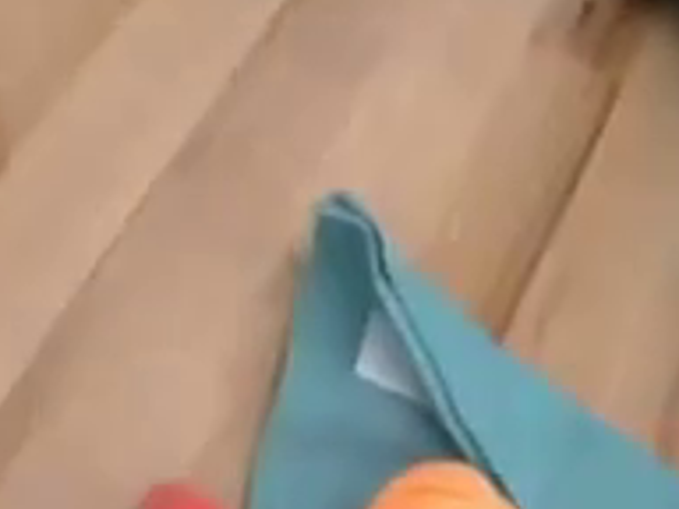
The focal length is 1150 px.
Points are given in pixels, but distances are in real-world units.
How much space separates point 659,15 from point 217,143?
24.0cm

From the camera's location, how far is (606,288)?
0.483m

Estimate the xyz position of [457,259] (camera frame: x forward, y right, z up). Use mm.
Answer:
(459, 44, -3)

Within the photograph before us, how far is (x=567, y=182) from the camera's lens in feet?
1.648

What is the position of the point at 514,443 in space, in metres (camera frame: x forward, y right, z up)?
(0.405, 0.059, -0.066)

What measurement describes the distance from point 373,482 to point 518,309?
107mm

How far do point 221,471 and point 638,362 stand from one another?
18.3 centimetres

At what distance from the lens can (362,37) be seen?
0.496m

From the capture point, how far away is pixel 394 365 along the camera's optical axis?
408mm

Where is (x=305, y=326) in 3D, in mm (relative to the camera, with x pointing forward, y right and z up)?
(403, -13, -26)

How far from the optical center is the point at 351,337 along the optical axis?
0.407 metres

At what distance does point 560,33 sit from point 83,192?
241 millimetres

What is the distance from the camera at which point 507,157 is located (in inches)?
19.53

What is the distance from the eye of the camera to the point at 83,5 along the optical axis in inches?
17.66

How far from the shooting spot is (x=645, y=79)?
1.797 feet

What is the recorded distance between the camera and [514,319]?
45.7cm

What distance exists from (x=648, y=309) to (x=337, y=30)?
17.0 centimetres
